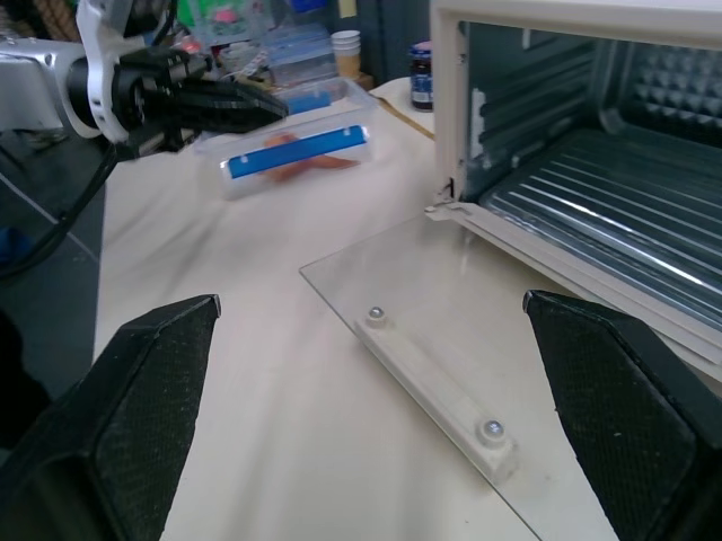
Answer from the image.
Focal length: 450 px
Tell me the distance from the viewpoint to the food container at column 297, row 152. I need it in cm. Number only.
47.6
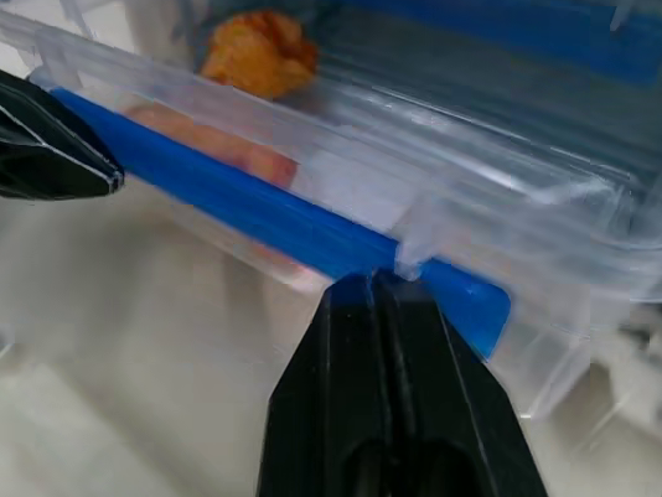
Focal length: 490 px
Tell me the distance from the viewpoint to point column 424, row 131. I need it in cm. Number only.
24.7
